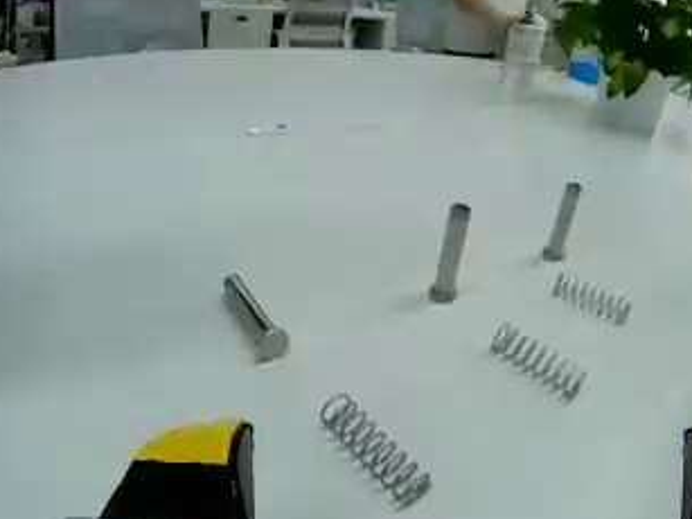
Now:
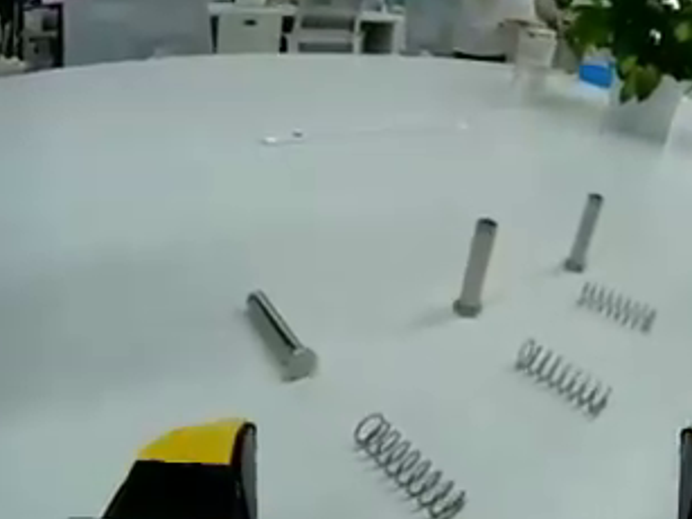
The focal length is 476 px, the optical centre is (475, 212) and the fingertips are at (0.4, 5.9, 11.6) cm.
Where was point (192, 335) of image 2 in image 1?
[171, 319]
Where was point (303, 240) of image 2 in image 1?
[282, 228]
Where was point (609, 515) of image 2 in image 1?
[594, 507]
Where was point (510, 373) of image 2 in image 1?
[484, 358]
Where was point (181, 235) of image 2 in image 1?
[164, 224]
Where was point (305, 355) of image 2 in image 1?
[277, 335]
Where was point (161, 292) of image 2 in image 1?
[143, 278]
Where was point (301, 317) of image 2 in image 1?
[276, 302]
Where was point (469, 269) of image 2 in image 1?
[445, 256]
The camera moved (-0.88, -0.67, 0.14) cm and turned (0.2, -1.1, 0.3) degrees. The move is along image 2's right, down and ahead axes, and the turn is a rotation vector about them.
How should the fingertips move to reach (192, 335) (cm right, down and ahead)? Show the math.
Match in image 1: (171, 319)
Lens distortion: too large to triangulate
Depth by eye ~ 20.5 cm
Right of the camera ~ -14.3 cm
Down from the camera ~ 6.2 cm
Offset = (right, down, depth) - fingertips = (-14.3, 6.2, 20.5) - (0.4, 5.9, 11.6) = (-14.7, 0.3, 8.9) cm
Would closing now pinch that exact spot? no
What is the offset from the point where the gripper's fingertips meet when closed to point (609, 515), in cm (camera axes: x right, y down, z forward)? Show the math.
Match in image 1: (594, 507)
Lens distortion: too large to triangulate
Depth by eye ~ 16.0 cm
Right of the camera ~ 5.5 cm
Down from the camera ~ 12.3 cm
Offset = (right, down, depth) - fingertips = (5.5, 12.3, 16.0) - (0.4, 5.9, 11.6) = (5.1, 6.4, 4.4) cm
Would closing now pinch that exact spot? no
